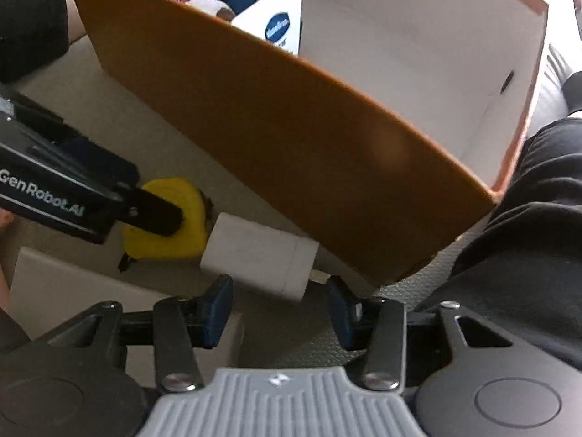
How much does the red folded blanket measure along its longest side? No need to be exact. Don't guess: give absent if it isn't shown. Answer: absent
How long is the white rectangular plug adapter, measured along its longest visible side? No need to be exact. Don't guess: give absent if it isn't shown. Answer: It's about 2 inches long.
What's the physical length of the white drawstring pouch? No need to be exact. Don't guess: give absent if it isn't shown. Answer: absent
